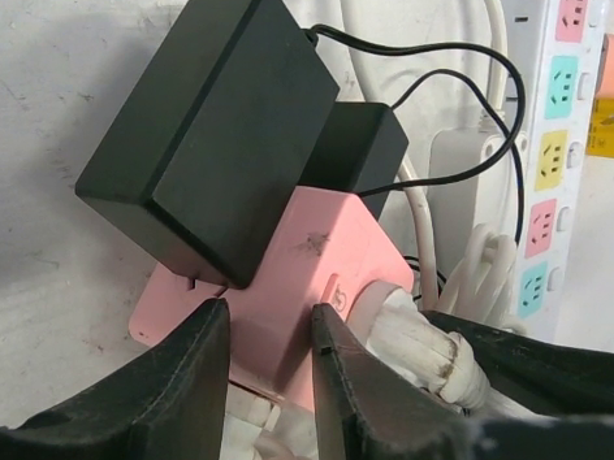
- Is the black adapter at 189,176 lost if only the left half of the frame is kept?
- No
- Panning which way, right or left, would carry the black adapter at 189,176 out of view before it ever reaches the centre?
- Right
